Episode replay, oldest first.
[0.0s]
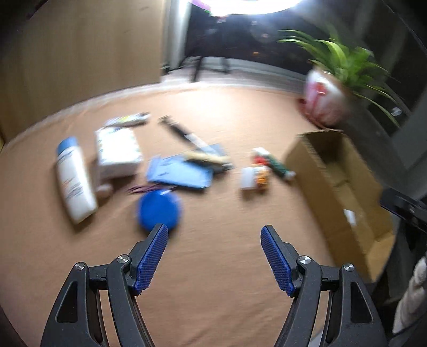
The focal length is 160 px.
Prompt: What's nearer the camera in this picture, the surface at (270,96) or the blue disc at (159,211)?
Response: The blue disc at (159,211)

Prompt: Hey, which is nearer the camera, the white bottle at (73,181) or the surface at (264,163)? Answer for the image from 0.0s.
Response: The white bottle at (73,181)

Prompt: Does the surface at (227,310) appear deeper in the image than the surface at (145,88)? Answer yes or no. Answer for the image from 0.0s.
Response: No

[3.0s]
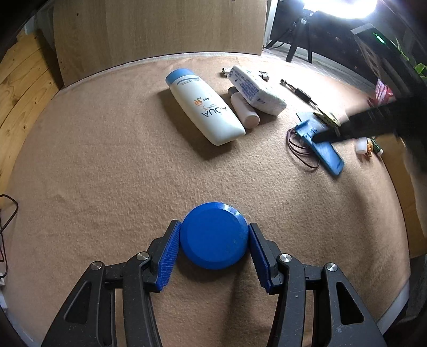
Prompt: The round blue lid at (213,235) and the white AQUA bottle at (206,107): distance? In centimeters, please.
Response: 12.3 centimetres

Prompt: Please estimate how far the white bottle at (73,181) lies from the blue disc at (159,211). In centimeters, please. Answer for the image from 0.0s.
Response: 12.5 centimetres

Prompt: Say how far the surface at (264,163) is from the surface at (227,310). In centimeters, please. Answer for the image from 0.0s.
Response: 20.9 centimetres

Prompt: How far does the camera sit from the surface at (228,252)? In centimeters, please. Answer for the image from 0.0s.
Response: 17.9 centimetres

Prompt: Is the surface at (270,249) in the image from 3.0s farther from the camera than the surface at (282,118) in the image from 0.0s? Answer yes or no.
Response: No

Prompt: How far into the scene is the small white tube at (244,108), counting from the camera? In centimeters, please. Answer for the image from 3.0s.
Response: 16.8 centimetres

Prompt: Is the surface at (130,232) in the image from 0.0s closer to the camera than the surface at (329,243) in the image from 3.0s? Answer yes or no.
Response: No

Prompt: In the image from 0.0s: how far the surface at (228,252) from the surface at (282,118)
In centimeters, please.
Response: 32.3 centimetres

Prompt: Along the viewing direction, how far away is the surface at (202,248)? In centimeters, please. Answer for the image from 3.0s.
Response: 10.4 centimetres

